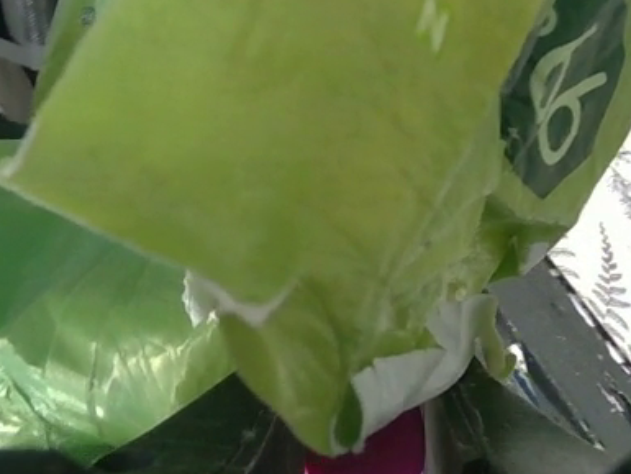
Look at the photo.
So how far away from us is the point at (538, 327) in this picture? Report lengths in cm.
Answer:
31.4
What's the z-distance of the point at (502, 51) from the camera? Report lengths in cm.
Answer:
6.8
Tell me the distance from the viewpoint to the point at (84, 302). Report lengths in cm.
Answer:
13.7
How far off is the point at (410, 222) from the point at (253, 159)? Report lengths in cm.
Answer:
1.7
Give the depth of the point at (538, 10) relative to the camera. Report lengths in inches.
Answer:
2.7
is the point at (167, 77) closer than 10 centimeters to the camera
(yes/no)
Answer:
Yes
